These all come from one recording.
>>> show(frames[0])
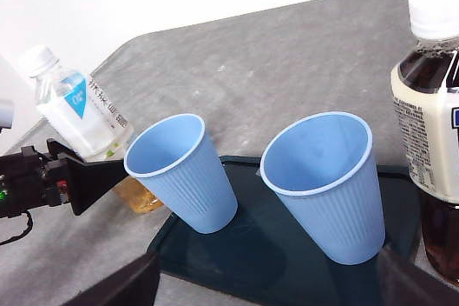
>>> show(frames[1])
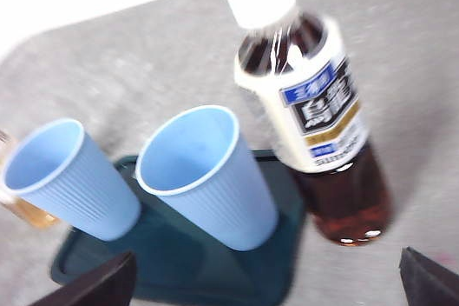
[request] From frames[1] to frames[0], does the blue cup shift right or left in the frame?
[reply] right
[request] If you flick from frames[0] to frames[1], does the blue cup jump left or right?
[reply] left
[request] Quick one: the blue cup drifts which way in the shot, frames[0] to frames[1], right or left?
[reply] left
